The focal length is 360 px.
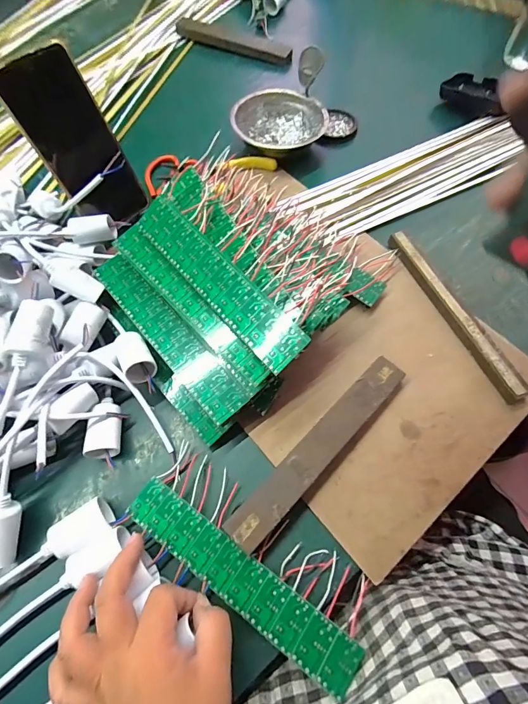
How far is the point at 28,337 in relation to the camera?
10.94 inches

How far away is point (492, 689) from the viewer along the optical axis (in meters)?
0.18

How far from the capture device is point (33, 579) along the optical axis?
0.29 meters

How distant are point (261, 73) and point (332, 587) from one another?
714 mm

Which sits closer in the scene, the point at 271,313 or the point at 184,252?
the point at 271,313

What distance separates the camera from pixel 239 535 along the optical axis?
0.28m

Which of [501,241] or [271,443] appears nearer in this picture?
[501,241]

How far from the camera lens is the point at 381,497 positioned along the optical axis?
0.31 m

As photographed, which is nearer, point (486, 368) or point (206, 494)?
point (206, 494)

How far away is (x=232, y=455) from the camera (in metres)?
0.33

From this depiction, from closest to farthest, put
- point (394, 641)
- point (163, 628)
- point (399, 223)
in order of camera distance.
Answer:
point (163, 628)
point (394, 641)
point (399, 223)

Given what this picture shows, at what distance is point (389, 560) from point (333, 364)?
0.17 meters

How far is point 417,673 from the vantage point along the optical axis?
206 mm

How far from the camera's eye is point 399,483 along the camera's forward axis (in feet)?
1.02

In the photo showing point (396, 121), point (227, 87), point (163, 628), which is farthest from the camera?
point (396, 121)

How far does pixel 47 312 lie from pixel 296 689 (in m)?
0.34

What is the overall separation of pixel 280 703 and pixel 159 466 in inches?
7.60

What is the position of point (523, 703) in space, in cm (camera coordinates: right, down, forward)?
(12.2, 16.6, 17.0)

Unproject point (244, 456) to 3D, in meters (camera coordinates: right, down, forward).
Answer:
(-0.018, 0.095, 0.328)

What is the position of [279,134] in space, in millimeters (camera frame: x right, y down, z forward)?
(21, -293, 485)

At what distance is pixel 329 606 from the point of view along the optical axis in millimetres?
271

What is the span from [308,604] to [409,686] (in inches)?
3.21

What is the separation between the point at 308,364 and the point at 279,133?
33.3 centimetres
